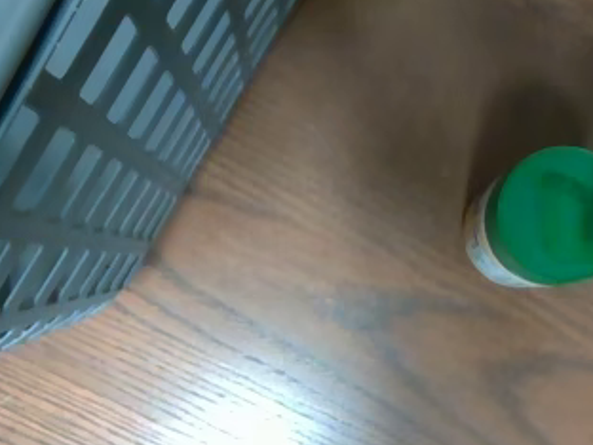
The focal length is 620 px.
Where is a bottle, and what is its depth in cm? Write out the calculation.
Location: (552, 215)
Edge pixels: (511, 172), (589, 277)
Apparent span = √((589 - 511)² + (277 - 172)²) = 131 px
True span ≈ 6.2 cm
Depth = focal length × true span / apparent span = 620 × 6.2 / 131 = 29.3 cm
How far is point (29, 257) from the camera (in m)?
0.197
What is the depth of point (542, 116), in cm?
37.9
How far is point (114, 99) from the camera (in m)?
0.190
